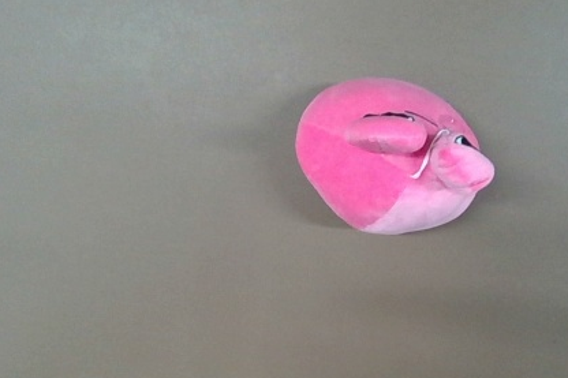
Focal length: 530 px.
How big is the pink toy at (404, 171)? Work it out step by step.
Actual size ≈ 17.6 cm
Edge pixels: (323, 90), (452, 219)
Size in the image = √((452 - 323)² + (219 - 90)²) = 182 px
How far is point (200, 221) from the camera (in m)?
0.62
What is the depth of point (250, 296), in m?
0.64
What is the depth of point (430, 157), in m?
0.43
